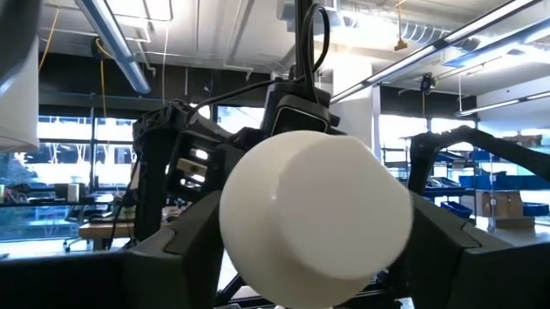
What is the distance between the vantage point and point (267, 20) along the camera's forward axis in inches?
142.15

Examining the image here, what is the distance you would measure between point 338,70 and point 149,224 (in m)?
4.404

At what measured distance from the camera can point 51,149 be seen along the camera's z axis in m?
3.951

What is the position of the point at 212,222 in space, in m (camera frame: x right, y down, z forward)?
(-0.018, 0.020, 0.082)

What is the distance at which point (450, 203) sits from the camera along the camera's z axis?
486.7 centimetres

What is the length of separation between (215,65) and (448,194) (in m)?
4.609

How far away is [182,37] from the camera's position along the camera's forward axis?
4.008 m

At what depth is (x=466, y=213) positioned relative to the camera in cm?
468.4

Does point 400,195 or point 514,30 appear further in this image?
point 514,30

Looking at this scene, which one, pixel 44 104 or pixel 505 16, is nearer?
pixel 505 16

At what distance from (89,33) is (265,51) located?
245.4 cm

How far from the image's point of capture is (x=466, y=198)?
4866 millimetres

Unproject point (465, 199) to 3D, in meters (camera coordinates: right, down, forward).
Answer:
(3.352, 0.797, 4.865)

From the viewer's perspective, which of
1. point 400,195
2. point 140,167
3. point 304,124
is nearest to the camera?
point 400,195

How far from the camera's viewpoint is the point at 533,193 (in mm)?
4668

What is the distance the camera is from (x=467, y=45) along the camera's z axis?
10.980 ft

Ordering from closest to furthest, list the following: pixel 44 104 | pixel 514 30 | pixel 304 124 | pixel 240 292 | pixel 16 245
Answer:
pixel 304 124, pixel 240 292, pixel 514 30, pixel 16 245, pixel 44 104

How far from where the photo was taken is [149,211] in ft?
1.801

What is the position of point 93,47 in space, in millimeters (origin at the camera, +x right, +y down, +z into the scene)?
(-2662, -1573, 4151)

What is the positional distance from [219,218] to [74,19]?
4.742m

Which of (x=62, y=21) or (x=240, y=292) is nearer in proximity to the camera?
(x=240, y=292)

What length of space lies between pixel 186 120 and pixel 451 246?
436mm

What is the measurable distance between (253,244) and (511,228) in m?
6.087
